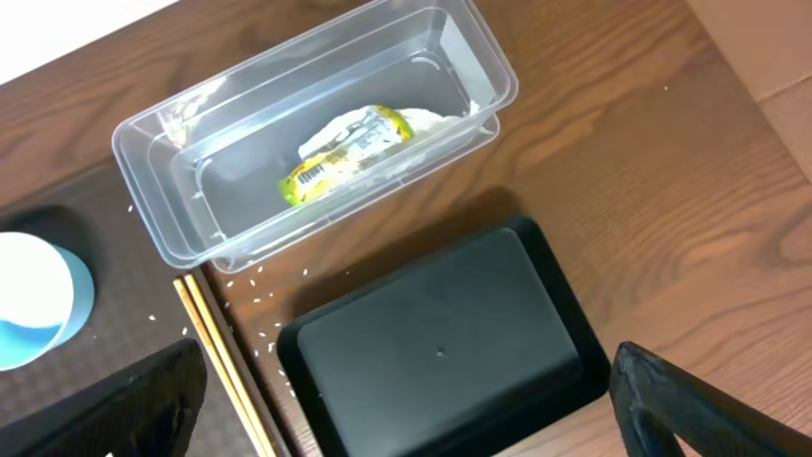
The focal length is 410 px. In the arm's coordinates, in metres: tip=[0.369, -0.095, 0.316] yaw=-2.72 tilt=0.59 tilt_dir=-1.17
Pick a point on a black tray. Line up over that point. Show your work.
Black tray: at (449, 357)
Going straight down, the gripper lands at: (397, 314)
Gap right in the picture ≈ 0.052 m
Gap up in the picture ≈ -0.041 m
Picture right, in the arm's axes = (cos(yaw), sin(yaw)) = (cos(-2.72), sin(-2.72)) = (-0.912, -0.409)
Picture up, in the arm's axes = (-sin(yaw), cos(yaw)) = (0.409, -0.912)
Move = gap right * picture right + gap up * picture up = 0.052 * (-0.912, -0.409) + (-0.041) * (0.409, -0.912) = (-0.064, 0.016) m
Target = tip + move = (0.369, -0.095) + (-0.064, 0.016) = (0.305, -0.079) m
Distance to move = sqrt((-0.064)^2 + 0.016^2) = 0.066 m
Lined up before the move (within 0.02 m)? 0.066 >= 0.02, so no
